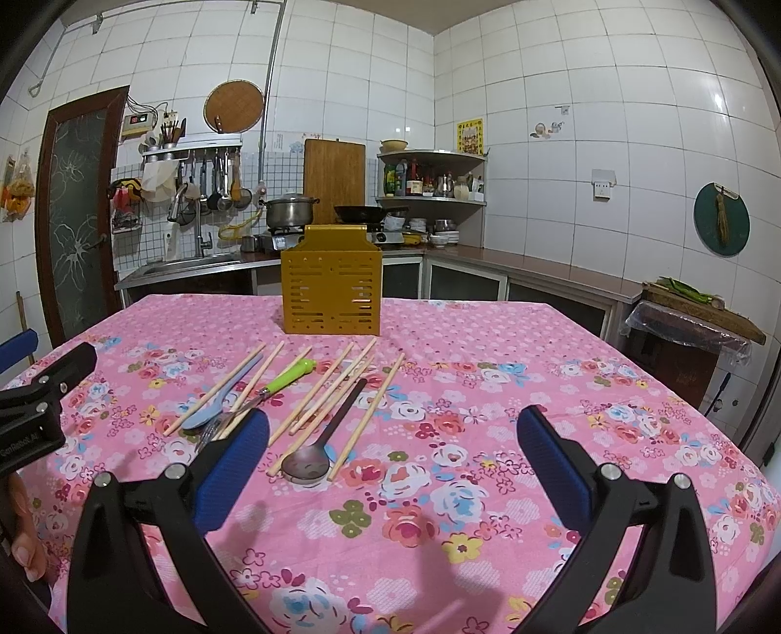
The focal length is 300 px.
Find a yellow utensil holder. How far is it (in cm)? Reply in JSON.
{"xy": [332, 273], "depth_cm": 43.4}
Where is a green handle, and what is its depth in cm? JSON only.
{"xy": [305, 366], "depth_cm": 34.3}
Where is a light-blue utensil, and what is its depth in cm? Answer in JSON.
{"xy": [213, 408], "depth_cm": 25.4}
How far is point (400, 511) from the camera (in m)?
0.17
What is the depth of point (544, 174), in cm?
146.1
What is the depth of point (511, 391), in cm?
31.9
